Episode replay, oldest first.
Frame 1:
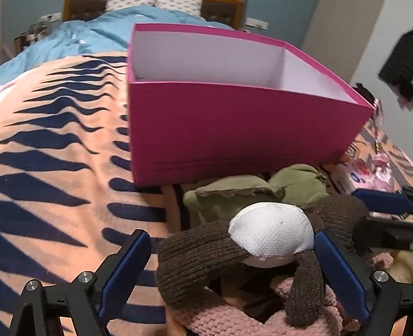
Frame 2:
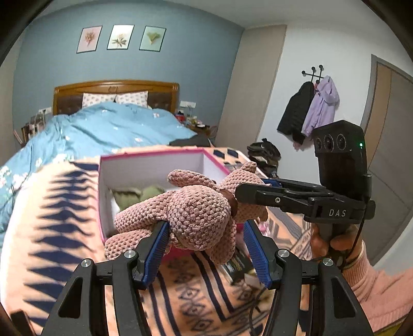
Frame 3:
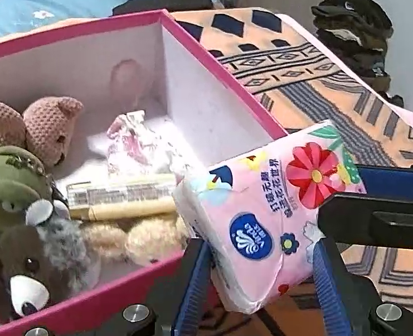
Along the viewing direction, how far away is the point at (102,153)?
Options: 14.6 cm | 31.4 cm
31.4 cm
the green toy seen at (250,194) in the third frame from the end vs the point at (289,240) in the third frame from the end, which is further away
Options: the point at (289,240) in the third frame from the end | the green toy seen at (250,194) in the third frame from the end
the green toy seen at (250,194) in the third frame from the end
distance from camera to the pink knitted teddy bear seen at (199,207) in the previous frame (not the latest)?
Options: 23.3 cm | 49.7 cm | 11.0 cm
11.0 cm
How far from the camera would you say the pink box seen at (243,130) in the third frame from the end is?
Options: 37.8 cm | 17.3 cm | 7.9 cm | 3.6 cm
17.3 cm
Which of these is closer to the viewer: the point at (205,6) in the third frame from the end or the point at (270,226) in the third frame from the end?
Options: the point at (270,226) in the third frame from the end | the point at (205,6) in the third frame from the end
the point at (270,226) in the third frame from the end
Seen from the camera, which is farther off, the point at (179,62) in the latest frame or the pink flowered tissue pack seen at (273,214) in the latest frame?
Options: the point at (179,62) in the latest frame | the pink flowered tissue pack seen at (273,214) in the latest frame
the point at (179,62) in the latest frame
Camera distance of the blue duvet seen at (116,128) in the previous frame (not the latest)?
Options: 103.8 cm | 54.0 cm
103.8 cm
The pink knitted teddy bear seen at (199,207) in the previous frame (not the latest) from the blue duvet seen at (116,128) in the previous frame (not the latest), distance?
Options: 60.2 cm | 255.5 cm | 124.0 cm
124.0 cm
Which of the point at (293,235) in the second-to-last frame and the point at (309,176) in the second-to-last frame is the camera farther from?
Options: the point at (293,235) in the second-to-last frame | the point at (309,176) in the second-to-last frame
the point at (309,176) in the second-to-last frame
